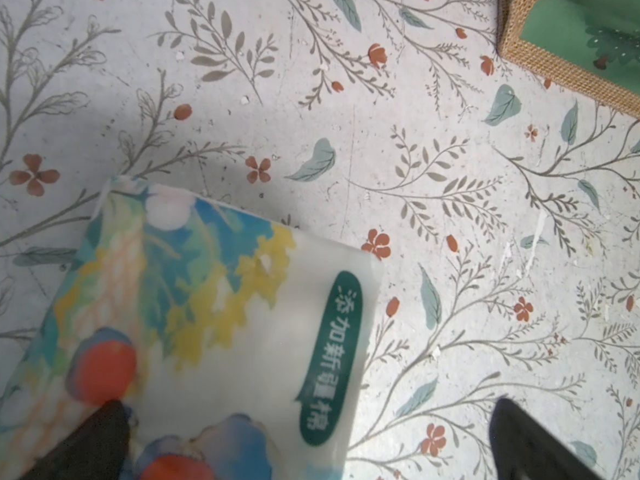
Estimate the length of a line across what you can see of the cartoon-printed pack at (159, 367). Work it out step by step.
True size ≈ 8.4 cm
Opposite edges: (38, 335), (352, 420)
Apparent size = √((352 - 38)² + (420 - 335)²) = 325 px
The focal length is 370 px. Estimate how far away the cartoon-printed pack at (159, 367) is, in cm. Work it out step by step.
Depth = focal length · true size / apparent size = 370 · 8.4 / 325 = 9.6 cm
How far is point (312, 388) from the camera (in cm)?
10.3
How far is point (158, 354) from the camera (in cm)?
9.1
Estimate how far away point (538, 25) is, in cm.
22.3
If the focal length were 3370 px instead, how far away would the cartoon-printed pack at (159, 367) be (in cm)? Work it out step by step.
Depth = focal length · true size / apparent size = 3370 · 8.4 / 325 = 87.1 cm
